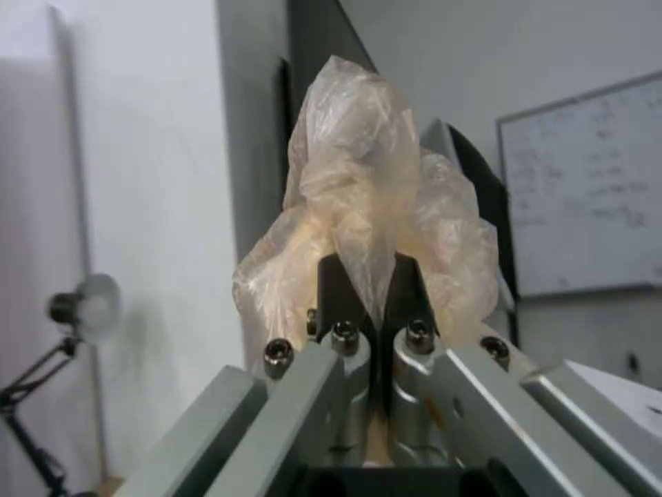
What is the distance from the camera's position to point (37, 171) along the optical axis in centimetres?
101.2

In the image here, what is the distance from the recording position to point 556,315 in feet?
7.732

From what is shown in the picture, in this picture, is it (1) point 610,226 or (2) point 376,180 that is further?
(1) point 610,226

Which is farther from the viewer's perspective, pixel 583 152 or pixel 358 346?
pixel 583 152

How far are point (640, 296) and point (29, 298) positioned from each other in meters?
3.165

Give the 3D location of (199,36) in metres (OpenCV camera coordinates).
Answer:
(-0.319, -0.380, 0.801)

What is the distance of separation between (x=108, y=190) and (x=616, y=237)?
8.812 ft

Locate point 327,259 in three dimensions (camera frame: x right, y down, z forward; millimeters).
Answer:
(-2, 3, 119)

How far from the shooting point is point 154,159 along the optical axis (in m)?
0.875

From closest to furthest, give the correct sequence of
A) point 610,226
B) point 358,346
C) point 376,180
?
1. point 358,346
2. point 376,180
3. point 610,226

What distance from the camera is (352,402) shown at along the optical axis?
0.298 ft

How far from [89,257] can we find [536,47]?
9.100ft

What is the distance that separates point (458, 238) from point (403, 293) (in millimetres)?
39

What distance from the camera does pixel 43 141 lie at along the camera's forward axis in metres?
1.000

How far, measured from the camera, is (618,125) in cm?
207.0

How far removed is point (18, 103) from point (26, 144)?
0.099 meters

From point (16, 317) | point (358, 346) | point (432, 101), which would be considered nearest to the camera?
point (358, 346)

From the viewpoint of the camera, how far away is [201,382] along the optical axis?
84.5cm

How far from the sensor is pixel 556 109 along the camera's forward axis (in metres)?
2.194

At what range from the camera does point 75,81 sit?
98.1cm

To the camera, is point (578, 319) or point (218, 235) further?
point (578, 319)

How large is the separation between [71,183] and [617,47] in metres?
2.983

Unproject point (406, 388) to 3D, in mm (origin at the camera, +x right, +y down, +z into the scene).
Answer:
(20, 29, 91)
